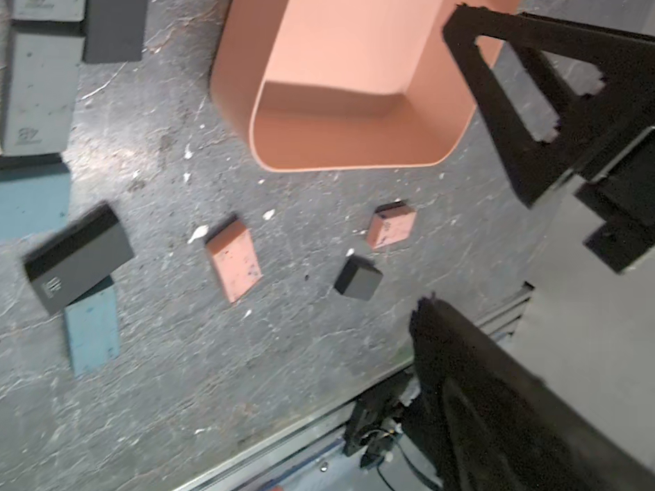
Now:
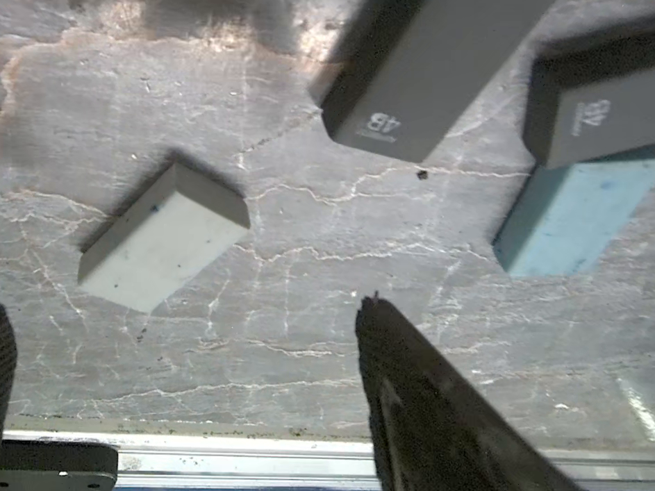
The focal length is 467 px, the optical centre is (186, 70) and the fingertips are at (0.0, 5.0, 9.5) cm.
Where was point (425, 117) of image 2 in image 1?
out of view
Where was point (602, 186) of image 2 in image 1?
[88, 311]
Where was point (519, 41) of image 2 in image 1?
out of view
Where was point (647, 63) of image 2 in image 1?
[65, 255]
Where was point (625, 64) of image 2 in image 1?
[57, 258]
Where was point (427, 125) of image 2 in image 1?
out of view
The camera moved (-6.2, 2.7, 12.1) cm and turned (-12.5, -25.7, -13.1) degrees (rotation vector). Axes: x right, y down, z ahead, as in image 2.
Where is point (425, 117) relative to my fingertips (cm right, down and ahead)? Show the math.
Same point in image 1: out of view, so can't triangulate
Depth by eye ≈ 9.8 cm
Right of the camera = (x - centre x) · depth / focal length = (425 - 186) · 9.8 / 467 = 5.0 cm
Down from the camera = (y - centre y) · depth / focal length = (117 - 70) · 9.8 / 467 = 1.0 cm
Offset = (right, down, depth) - fingertips = (5.0, 1.0, 9.8) - (0.0, 5.0, 9.5) = (5.0, -4.0, 0.3) cm
Between the fingers? no
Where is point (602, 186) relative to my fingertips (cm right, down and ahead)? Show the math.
Same point in image 1: (88, 311)
Lens distortion: small
Without the rotation = (88, 311) rotated by (12.5, 25.7, 13.1) degrees = (262, 188)
Parallax in x = 262 - 602 = -340 px
Pixels from centre = 262 - 186 = 76 px
Depth = (focal length · move right - pixels from centre · move ahead) / parallax = (467 · (-6.2) - 76 · 12.1) / (-340) = (-2895.4 - 919.6) / (-340) = -3815 / (-340) = 11.2 cm
Right of the camera ≈ 10.0 cm
Down from the camera ≈ 2.6 cm
Offset = (right, down, depth) - fingertips = (10.0, 2.6, 11.2) - (0.0, 5.0, 9.5) = (10.0, -2.4, 1.7) cm
Between the fingers? no
